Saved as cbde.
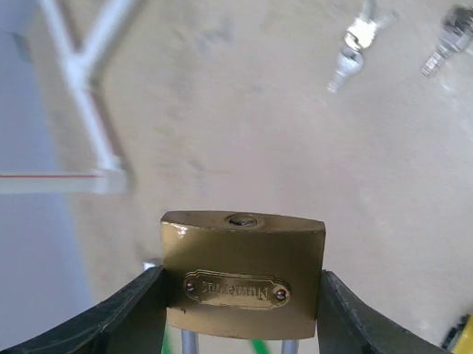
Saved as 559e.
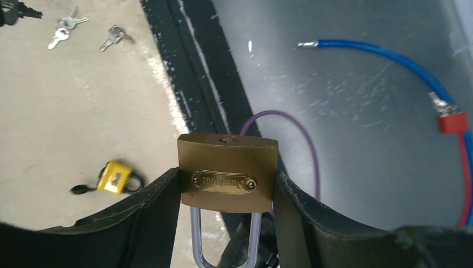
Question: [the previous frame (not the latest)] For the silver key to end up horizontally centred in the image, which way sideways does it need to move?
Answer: left

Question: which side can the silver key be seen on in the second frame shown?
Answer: left

